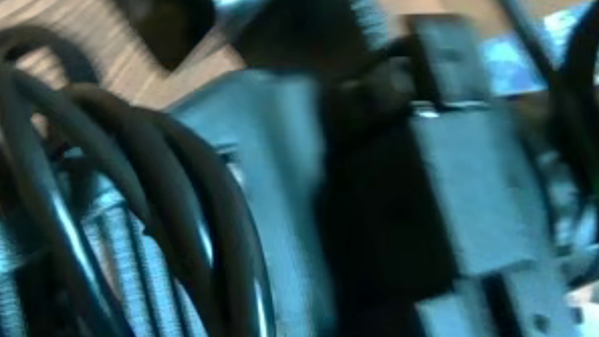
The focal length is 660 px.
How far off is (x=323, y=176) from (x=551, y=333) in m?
0.043

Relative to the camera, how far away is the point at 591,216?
151 mm

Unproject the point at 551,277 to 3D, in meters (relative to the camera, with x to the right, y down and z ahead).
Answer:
(0.040, 0.018, 0.108)

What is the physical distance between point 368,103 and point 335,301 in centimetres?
3.3

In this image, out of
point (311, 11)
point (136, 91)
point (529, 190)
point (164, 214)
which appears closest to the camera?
point (164, 214)

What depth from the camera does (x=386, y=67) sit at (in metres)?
0.112

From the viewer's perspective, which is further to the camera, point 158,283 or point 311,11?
point 311,11

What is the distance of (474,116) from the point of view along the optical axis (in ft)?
0.354

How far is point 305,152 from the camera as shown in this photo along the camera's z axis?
0.350 feet

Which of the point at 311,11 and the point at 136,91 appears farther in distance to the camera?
the point at 136,91

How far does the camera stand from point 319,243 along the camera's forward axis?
0.106m

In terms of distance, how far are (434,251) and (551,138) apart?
0.063 metres

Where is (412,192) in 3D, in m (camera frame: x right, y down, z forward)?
(0.017, 0.004, 0.102)

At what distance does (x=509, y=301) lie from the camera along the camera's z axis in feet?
0.336

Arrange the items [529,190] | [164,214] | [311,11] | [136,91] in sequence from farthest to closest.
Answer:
[136,91], [311,11], [529,190], [164,214]

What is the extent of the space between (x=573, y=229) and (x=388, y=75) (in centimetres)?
6.5

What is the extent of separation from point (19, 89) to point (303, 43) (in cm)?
7.2

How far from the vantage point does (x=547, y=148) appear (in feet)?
0.483

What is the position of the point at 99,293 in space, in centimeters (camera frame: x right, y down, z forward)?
(-2.6, 1.6, 8.5)

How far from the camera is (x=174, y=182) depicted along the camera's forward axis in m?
0.087

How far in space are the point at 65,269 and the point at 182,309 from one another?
21 mm

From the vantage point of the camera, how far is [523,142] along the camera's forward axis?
0.113 metres

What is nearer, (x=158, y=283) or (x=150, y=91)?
(x=158, y=283)
